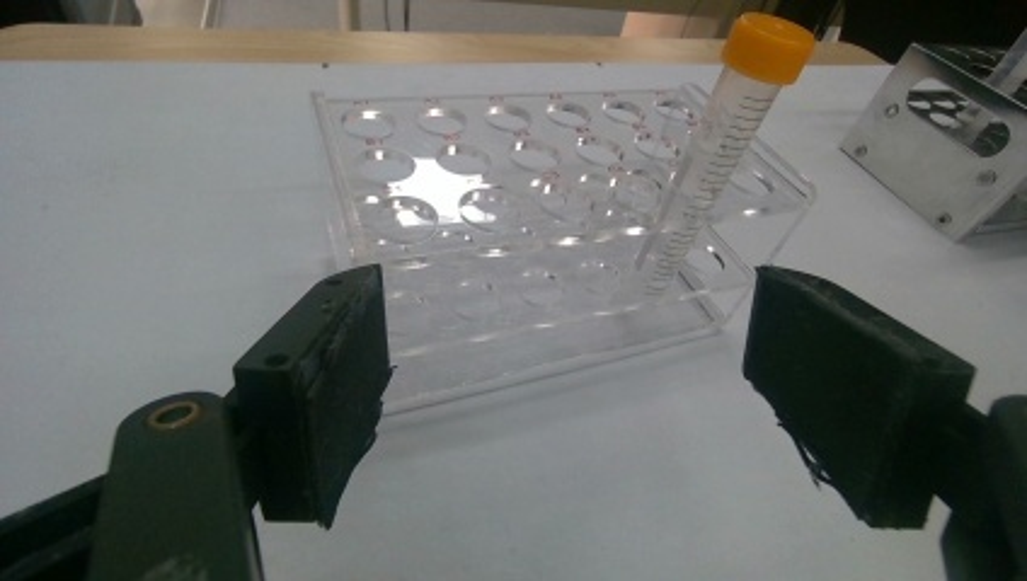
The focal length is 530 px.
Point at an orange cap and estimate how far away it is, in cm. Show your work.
Pixel: (769, 47)
Edges: (729, 33), (804, 63)
Size in pixels = √((804 − 729)² + (63 − 33)²) = 81 px
True size ≈ 2.0 cm
Distance = focal length × true size / size in pixels = 530 × 2.0 / 81 = 13.1 cm
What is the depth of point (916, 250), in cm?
29.4
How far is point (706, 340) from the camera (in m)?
0.221
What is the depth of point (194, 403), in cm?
6.5
